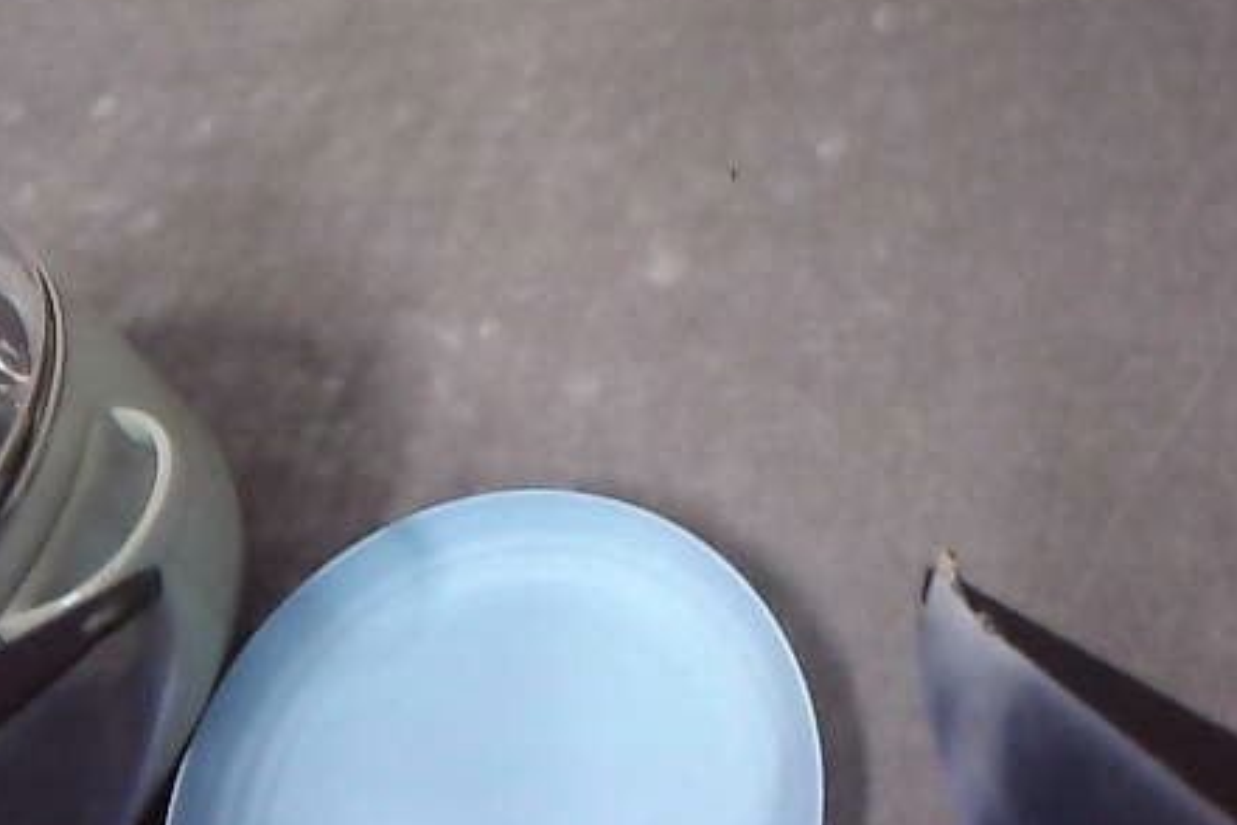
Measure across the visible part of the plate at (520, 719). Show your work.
Physical size: about 19.8 cm
Opposite edges: (186, 763), (820, 763)
Size in the image = 820 - 186 = 634 px
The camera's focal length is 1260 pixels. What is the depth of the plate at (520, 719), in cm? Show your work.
Distance from the camera = focal length * physical size / size in the image = 1260 * 19.8 / 634 = 39.4 cm
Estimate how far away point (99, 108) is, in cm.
70.9
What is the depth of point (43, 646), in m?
0.106
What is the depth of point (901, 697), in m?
0.376
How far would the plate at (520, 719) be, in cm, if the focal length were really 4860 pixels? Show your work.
Distance from the camera = focal length * physical size / size in the image = 4860 * 19.8 / 634 = 151.8 cm
